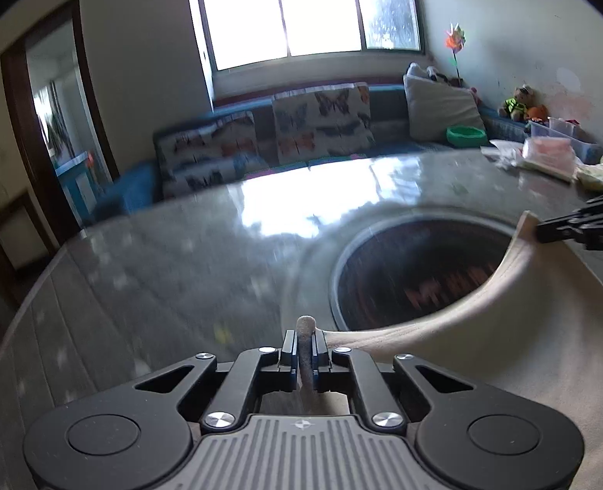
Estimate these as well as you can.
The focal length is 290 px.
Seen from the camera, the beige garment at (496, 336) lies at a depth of 0.162 m.
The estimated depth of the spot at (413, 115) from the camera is 1.679 m.
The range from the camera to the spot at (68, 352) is 0.219 m.
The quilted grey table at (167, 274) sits 0.306 m from the camera.
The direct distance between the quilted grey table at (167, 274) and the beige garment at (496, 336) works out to 0.327 m.
